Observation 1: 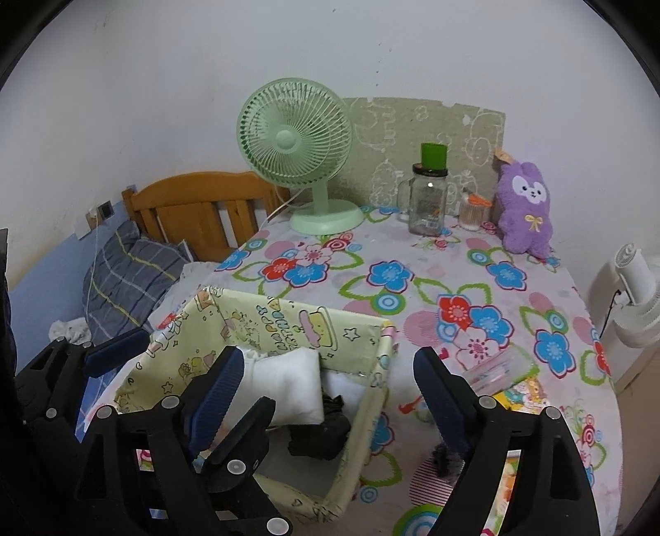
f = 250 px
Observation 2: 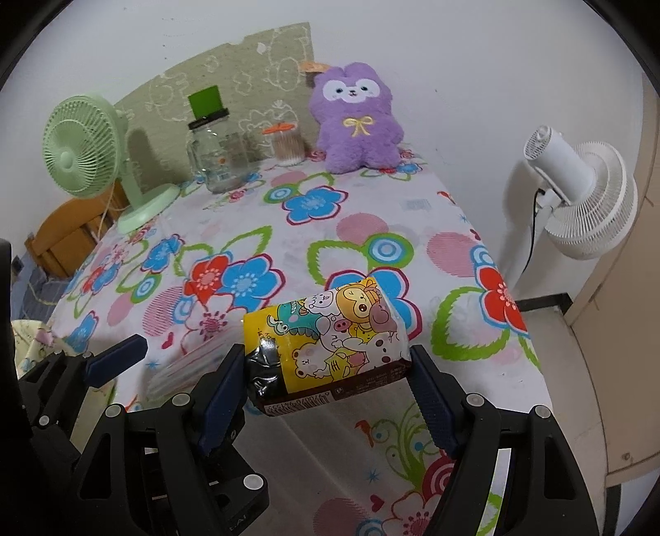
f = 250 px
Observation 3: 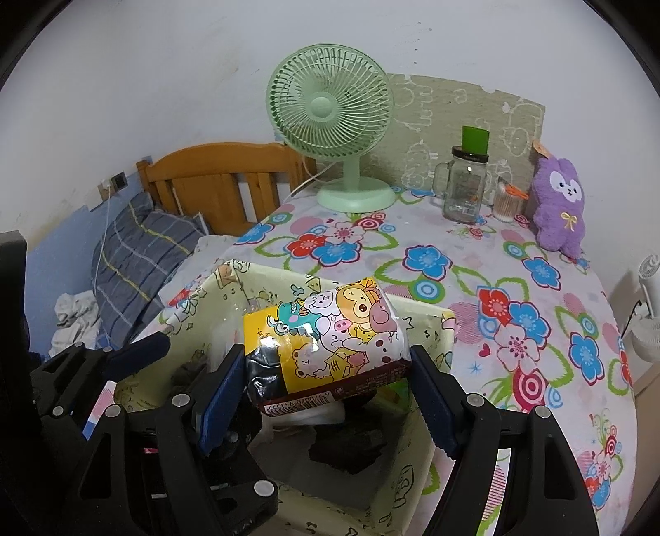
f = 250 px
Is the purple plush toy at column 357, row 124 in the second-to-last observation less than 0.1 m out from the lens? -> No
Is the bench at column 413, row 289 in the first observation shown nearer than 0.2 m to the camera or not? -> No
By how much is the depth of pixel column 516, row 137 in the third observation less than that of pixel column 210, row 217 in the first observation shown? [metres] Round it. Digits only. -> 0.45
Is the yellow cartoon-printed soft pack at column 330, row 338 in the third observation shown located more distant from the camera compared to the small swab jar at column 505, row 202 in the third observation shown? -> No
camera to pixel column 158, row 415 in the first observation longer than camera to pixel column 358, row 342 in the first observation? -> No
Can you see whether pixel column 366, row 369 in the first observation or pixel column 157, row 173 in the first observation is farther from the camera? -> pixel column 157, row 173 in the first observation
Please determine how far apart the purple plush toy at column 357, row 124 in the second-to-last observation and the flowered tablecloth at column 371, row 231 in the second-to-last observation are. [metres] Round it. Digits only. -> 0.19
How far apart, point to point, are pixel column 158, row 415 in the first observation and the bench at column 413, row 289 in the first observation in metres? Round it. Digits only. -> 0.36
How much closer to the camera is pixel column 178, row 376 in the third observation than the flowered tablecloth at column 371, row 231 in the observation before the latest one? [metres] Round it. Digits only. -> 0.09
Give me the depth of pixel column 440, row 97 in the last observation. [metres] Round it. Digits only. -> 0.40
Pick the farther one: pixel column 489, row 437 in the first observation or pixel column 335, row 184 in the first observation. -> pixel column 335, row 184 in the first observation
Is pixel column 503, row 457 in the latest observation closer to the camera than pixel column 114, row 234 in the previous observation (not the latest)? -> Yes
